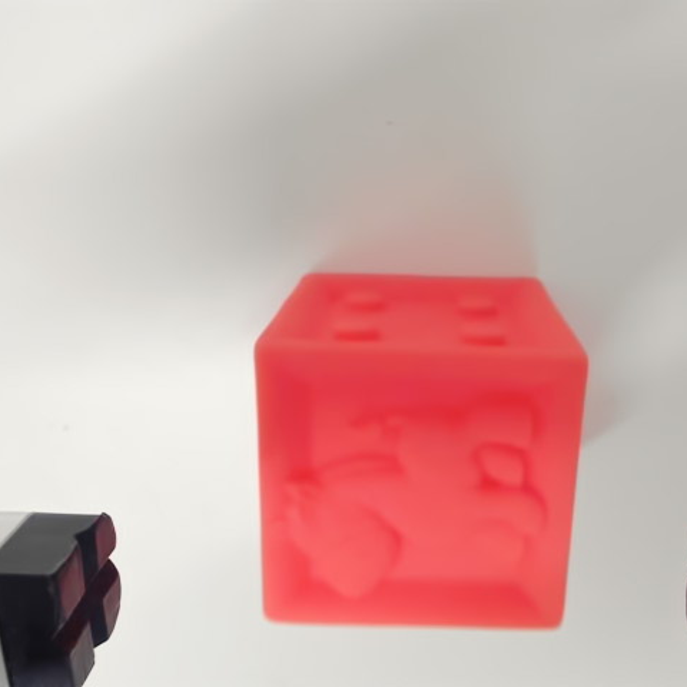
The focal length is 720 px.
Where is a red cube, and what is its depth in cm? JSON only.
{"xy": [422, 397], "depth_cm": 12.0}
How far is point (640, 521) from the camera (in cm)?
18.2
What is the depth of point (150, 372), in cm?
17.2
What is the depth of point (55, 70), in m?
0.152
